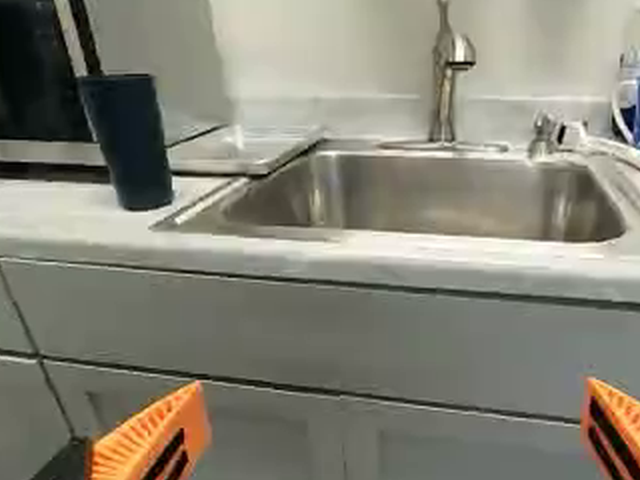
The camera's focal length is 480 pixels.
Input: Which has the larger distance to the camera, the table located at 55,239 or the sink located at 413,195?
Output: sink
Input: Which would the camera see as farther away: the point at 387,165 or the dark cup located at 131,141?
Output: point at 387,165
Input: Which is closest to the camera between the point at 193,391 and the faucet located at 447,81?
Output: point at 193,391
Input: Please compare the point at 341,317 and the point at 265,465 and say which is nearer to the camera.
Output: point at 341,317
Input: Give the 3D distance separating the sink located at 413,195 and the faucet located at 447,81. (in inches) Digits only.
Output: 8.6
